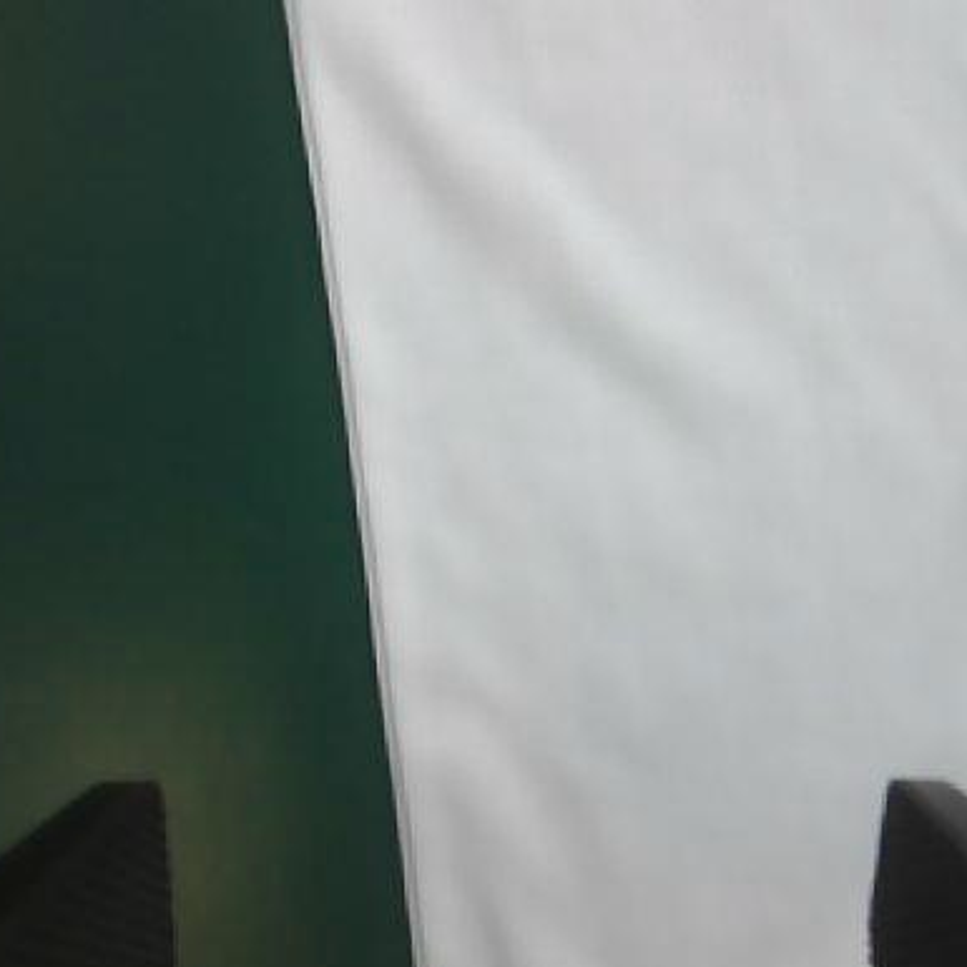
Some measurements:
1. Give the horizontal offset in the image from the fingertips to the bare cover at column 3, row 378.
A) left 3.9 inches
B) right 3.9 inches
A
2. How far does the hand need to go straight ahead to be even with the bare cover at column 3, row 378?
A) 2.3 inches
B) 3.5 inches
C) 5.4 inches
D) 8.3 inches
C
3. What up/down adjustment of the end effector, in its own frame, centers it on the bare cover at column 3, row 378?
Up 0.6 inches.
